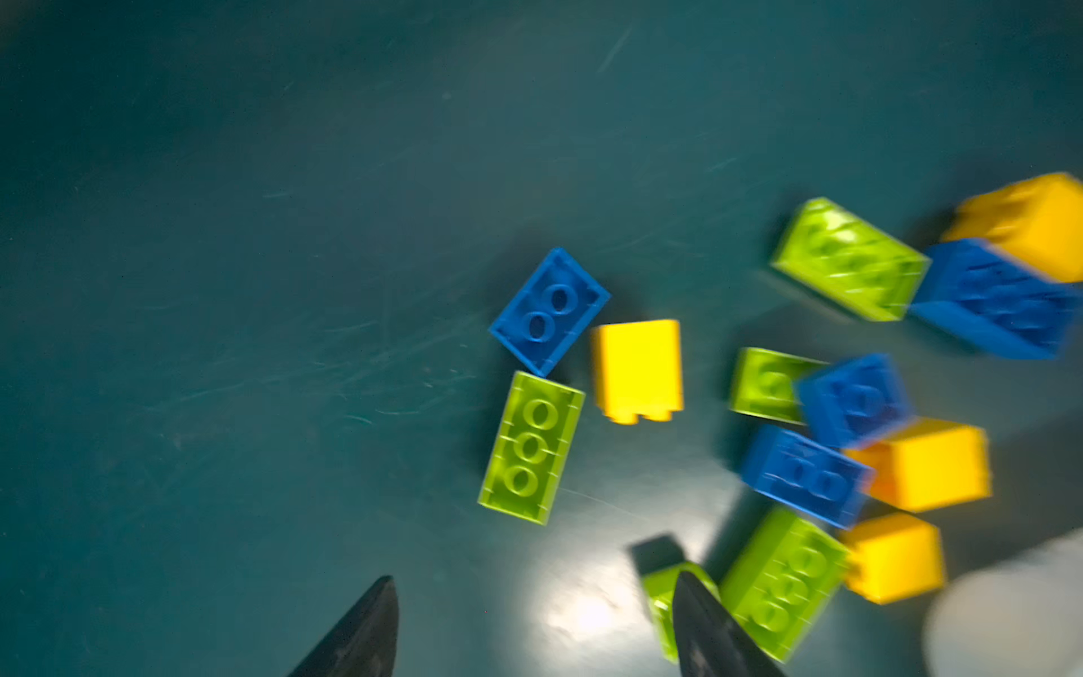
Operator: If the image is cropped to the columns between its right edge and the blue studded plastic brick at (558, 302)'s center, is the green brick at (848, 259)'s center inside the crop?
Robot: yes
Operator: Starting at the green brick at (848, 259) in the picture, which direction, left or right, leads horizontally to the yellow brick at (637, 348)?
Robot: left
